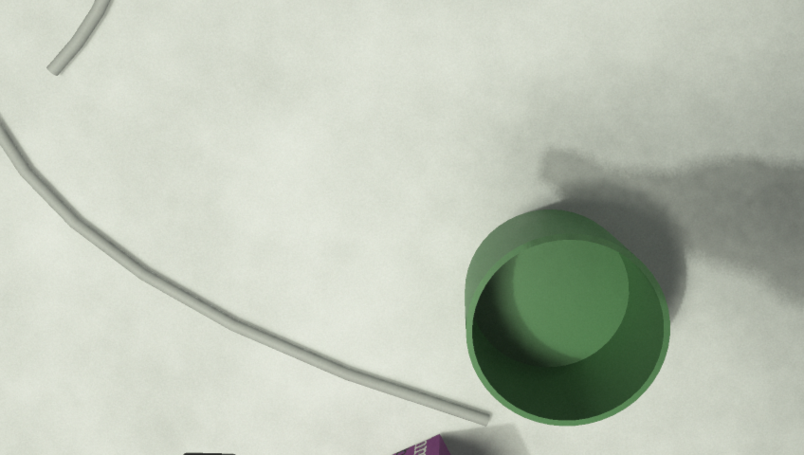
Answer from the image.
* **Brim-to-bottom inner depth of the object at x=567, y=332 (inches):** 2.1 inches
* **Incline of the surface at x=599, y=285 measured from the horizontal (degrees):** 0 degrees
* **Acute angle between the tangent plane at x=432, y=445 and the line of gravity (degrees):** 0 degrees
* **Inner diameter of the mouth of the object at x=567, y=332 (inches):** 2.8 inches
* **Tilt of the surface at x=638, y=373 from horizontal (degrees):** 90 degrees
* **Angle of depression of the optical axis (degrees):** 78 degrees
